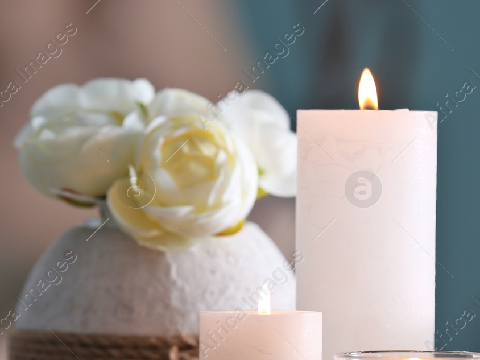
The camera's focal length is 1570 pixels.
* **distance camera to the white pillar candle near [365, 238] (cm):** 80.2
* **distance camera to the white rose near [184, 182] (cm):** 89.0
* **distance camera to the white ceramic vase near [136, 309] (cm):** 91.0
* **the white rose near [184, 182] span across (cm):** 8.5
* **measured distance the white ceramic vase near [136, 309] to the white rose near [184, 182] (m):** 0.080
